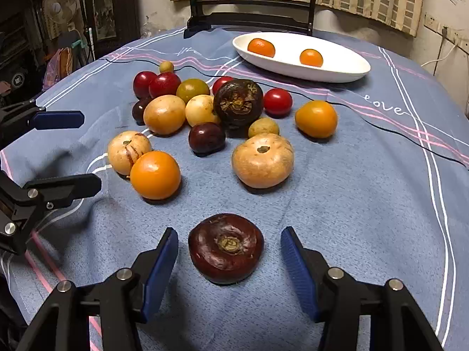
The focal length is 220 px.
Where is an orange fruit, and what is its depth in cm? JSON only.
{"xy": [155, 174], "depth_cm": 14.1}
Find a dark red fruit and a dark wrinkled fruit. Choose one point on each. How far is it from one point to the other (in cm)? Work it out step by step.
Dark red fruit: at (142, 81), depth ≈ 25.1 cm
Dark wrinkled fruit: at (224, 244), depth ≈ 11.4 cm
Offset across the image ≈ 20.0 cm
Depth offset = 25.1 − 11.4 = 13.7 cm
Total distance = √(offset across the image² + depth offset²) = √(20.0² + 13.7²) = 24.2 cm
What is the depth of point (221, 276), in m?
0.10
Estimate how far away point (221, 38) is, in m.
0.44
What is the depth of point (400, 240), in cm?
12.1
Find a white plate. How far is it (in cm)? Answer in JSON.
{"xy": [343, 65], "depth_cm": 33.9}
